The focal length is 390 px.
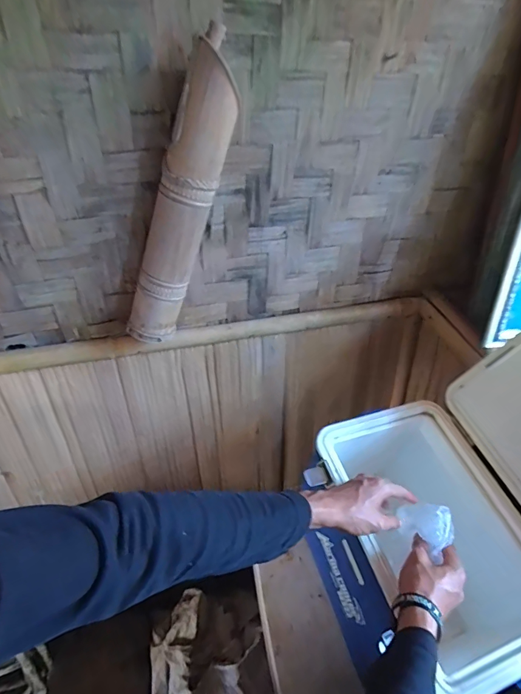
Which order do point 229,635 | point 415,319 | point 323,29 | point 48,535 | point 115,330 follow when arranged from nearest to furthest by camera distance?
1. point 48,535
2. point 323,29
3. point 115,330
4. point 415,319
5. point 229,635

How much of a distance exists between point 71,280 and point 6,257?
9.1 cm

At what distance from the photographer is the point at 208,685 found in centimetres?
92.1

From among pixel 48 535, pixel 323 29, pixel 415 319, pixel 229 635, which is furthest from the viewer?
pixel 229 635

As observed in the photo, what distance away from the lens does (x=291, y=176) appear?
2.090 feet

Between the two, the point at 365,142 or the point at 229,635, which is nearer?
the point at 365,142

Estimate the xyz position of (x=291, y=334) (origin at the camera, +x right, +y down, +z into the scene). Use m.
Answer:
(0.066, -0.026, 0.810)

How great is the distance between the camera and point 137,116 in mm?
531

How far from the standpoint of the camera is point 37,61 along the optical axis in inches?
18.42

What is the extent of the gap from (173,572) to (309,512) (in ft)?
0.527

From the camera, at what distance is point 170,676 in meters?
0.918

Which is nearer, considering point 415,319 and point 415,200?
point 415,200

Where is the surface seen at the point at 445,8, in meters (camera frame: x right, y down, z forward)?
(0.266, -0.486, 0.563)

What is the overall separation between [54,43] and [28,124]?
0.104 m

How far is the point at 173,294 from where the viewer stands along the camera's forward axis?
2.044ft

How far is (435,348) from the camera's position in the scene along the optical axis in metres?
0.848

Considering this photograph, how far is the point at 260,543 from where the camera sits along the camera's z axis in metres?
0.424

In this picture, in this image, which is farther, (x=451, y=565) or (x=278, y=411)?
(x=278, y=411)

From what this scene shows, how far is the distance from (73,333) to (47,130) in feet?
1.043

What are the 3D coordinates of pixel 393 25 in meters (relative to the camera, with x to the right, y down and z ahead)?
(0.189, -0.458, 0.558)

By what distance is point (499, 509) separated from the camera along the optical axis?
60.7cm

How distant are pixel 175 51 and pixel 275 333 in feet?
1.562

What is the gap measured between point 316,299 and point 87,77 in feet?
1.673
